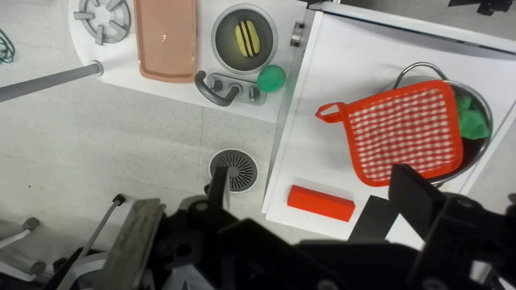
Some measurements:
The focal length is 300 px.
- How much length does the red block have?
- approx. 9.4 cm
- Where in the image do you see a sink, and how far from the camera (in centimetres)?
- (225, 49), 74.0 cm
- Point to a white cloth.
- not in view
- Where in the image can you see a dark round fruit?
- not in this picture
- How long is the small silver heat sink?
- not in this picture
